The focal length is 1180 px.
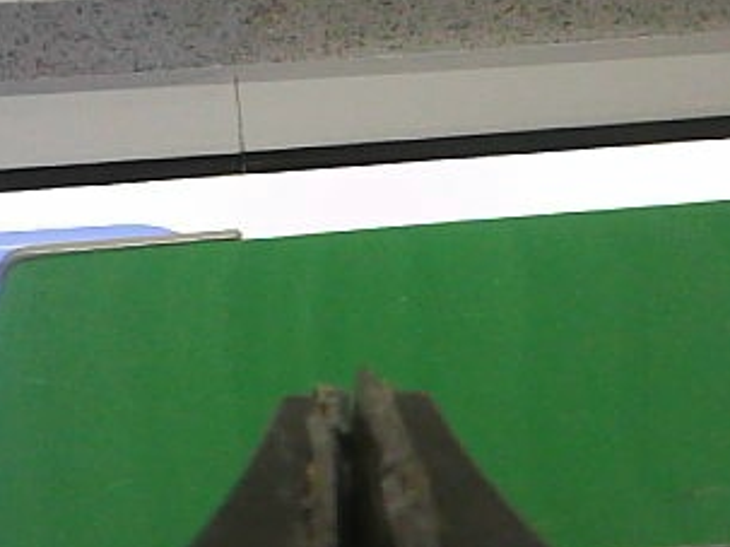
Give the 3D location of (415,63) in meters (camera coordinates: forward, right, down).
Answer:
(0.554, 0.024, -0.099)

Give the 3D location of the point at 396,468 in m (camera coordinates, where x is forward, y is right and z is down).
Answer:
(0.100, 0.003, 0.016)

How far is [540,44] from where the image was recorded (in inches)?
21.68

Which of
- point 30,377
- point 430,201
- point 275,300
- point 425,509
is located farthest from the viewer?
point 430,201

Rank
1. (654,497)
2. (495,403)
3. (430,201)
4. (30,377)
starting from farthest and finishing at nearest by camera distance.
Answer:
1. (430,201)
2. (30,377)
3. (495,403)
4. (654,497)

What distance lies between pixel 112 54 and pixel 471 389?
305 mm

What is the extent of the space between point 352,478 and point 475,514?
0.085 feet

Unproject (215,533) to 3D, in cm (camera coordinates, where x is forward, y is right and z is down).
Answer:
(9.0, -1.1, 2.0)

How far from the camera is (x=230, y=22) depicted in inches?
21.04

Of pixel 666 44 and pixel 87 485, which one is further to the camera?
pixel 666 44

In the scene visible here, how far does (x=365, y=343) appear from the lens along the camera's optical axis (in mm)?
327

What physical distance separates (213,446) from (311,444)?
0.190 m

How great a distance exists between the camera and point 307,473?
10.1cm

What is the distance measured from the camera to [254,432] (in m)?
0.297

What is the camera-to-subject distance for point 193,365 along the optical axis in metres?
0.323

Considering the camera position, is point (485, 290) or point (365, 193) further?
point (365, 193)

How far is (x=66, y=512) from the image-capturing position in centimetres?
27.6

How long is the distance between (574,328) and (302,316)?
0.251 ft

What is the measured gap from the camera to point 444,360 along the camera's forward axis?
0.318 m

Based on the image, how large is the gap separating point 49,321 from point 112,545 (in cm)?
9.9

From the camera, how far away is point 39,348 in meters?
0.334

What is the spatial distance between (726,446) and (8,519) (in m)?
0.167

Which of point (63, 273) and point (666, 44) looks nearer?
point (63, 273)
